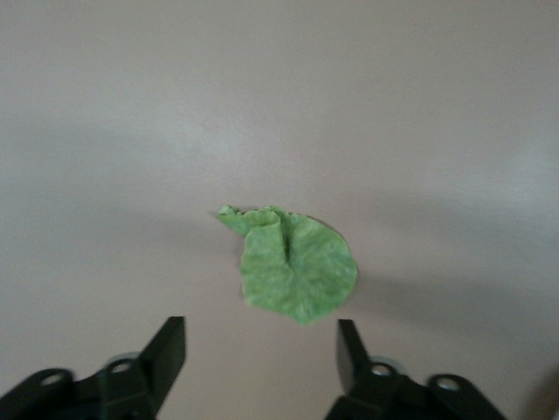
What's the horizontal offset of the lettuce at (296, 271) from the tool tip in this view? [mm]
24mm right.
From the fingertips, how far forward (along the gripper axis) is the lettuce at (296, 271)? [mm]
Around 165mm.
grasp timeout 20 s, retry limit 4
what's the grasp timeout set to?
20 s
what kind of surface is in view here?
A plain, smooth, light greyish surface with some soft reflections on it.
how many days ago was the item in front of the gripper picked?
Can't tell from a photo when it was picked.
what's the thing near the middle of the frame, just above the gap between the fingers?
It looks like a green leaf, probably a piece of lettuce or similar greens.
